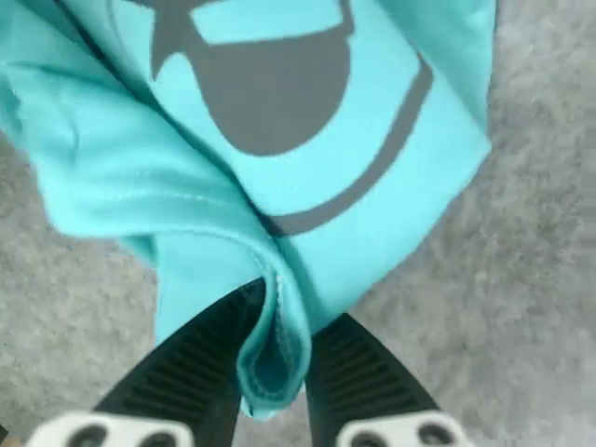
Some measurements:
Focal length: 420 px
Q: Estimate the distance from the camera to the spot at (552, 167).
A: 17.1 centimetres
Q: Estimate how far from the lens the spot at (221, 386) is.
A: 9.2 centimetres
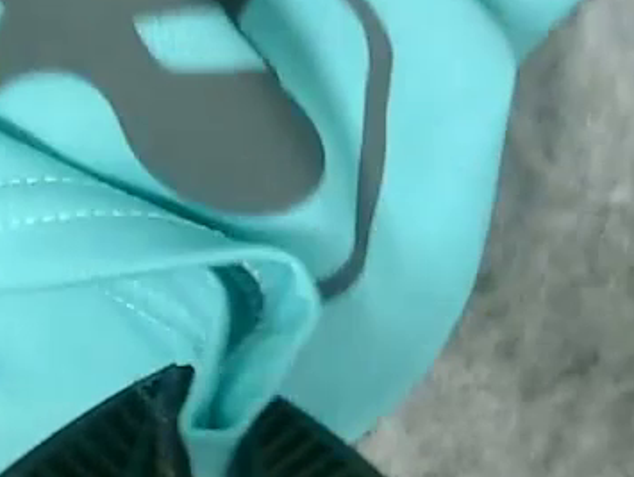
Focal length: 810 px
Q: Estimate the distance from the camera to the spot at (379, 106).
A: 15.1 centimetres
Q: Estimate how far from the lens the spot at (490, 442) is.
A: 21.5 centimetres
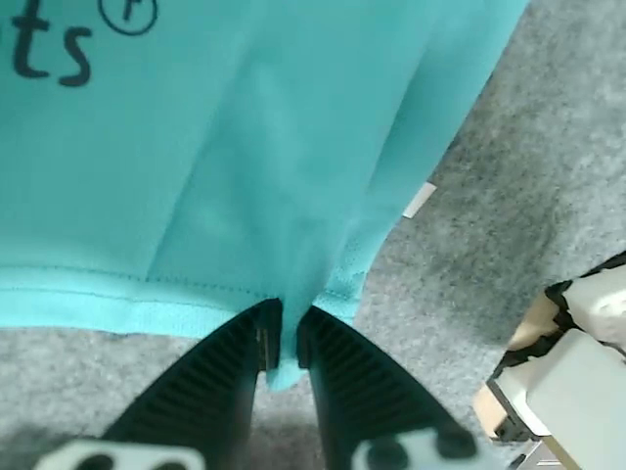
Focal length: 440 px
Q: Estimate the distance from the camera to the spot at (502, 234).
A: 17.5 centimetres
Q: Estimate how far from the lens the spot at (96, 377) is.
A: 14.6 centimetres
